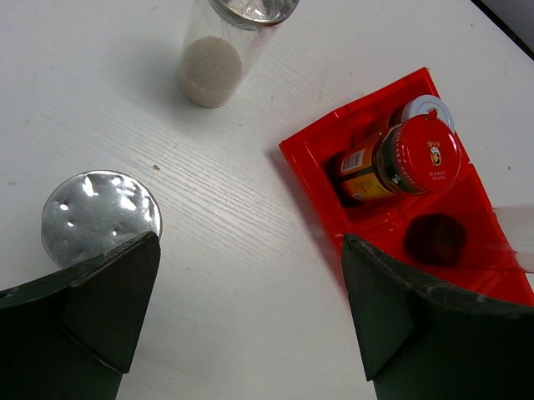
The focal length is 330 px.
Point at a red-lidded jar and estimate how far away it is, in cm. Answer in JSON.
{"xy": [410, 160], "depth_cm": 25.6}
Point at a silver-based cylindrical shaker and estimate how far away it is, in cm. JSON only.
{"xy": [229, 32], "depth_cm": 22.0}
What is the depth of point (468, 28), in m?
0.51
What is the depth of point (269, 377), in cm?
33.7
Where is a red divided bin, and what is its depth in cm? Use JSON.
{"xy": [380, 221], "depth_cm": 32.0}
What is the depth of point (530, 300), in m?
0.38
